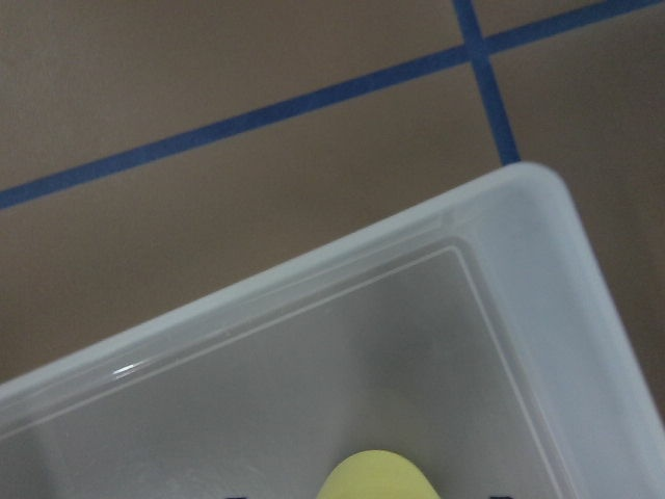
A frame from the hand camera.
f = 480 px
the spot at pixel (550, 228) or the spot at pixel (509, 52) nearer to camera The spot at pixel (550, 228).
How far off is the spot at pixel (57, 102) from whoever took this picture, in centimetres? About 27.0 cm.
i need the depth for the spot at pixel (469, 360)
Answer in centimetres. About 24.9 cm.
